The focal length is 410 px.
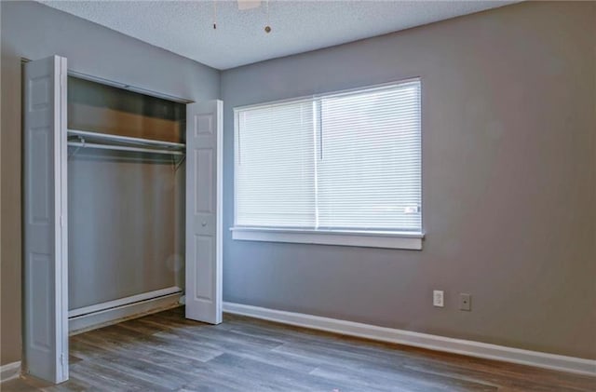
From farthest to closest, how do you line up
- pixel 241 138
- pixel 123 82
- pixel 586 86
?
pixel 241 138 > pixel 123 82 > pixel 586 86

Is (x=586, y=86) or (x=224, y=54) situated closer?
(x=586, y=86)

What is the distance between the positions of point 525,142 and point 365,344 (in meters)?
1.94

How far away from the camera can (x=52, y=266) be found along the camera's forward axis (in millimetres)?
2592

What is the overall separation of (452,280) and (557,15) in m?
2.00

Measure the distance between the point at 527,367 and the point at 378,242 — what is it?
134 cm

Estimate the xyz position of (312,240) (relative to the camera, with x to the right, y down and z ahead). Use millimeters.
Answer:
(133, 411, 3738)

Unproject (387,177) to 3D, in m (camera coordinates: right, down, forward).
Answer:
(0.75, -0.16, 3.39)

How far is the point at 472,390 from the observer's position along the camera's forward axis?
246cm

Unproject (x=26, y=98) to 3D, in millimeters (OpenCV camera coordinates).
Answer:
(-1823, -657, 2730)

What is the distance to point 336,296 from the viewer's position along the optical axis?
362 cm

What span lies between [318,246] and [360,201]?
0.58m

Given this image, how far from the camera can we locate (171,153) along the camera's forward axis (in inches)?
166

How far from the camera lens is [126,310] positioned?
3.98m

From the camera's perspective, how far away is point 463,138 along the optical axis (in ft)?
10.1

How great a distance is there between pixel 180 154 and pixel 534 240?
11.1 ft

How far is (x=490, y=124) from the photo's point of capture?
298 centimetres

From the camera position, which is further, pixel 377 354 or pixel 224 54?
pixel 224 54

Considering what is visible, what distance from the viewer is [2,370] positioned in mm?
2623

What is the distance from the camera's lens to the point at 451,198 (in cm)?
312

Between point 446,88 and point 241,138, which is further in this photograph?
point 241,138

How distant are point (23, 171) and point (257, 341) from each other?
214 centimetres

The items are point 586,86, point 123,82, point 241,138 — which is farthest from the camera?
point 241,138
